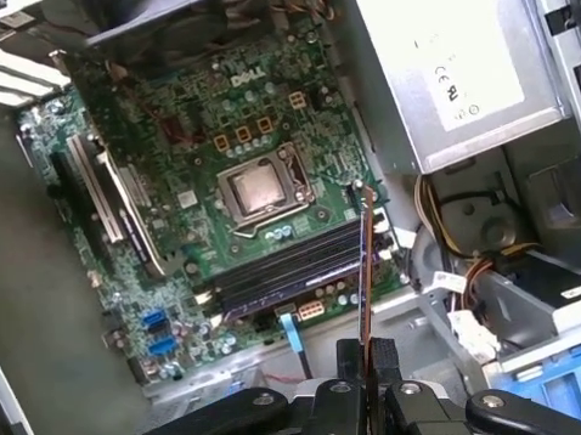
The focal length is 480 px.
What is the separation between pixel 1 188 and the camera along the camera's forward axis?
13.77 inches

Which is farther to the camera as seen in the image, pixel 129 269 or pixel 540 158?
pixel 129 269

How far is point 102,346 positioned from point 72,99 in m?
0.195

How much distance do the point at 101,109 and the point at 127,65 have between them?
5.6 cm

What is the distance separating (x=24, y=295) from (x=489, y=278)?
0.317 metres

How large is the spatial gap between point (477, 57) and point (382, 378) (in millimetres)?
172

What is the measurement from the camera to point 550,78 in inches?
9.02

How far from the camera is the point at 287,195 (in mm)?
381

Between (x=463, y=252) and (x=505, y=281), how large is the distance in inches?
3.05

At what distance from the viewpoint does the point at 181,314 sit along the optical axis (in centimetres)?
40.0

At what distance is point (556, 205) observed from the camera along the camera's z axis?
0.238 metres

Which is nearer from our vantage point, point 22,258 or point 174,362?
point 22,258

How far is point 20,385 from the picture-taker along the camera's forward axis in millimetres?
290

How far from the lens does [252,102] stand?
38.0 cm

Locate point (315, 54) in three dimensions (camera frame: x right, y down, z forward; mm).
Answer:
(20, -126, 373)

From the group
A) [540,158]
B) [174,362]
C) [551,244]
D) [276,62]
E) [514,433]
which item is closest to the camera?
[514,433]

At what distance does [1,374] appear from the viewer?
0.250 metres

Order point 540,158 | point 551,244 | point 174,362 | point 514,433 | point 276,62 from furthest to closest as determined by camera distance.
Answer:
point 174,362 → point 276,62 → point 551,244 → point 540,158 → point 514,433

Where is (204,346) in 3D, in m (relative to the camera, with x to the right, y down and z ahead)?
(-0.070, 0.107, 0.401)

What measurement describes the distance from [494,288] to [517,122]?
0.144 meters

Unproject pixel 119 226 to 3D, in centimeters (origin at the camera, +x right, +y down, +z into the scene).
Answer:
(-13.2, 0.7, 38.4)

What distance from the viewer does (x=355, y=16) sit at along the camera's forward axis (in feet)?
0.824

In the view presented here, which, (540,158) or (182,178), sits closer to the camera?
(540,158)
